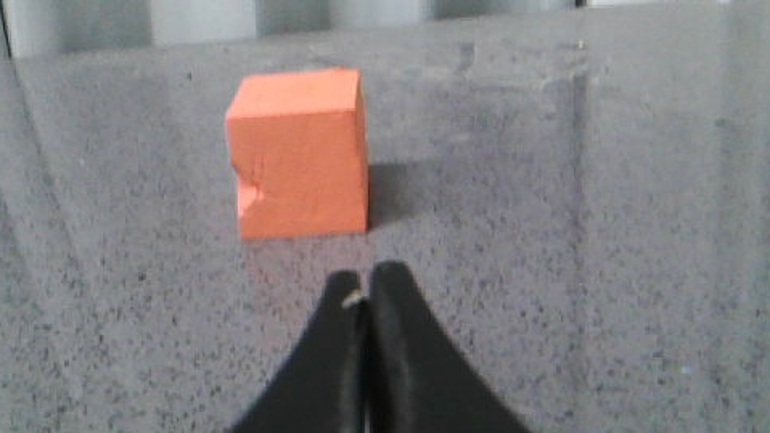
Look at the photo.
how wide the orange cube at (x=296, y=124) is in inches? Number only.
2.4

Please report the distance between the lens and the orange cube at (x=296, y=124). I need it in inches. Number only.
13.8

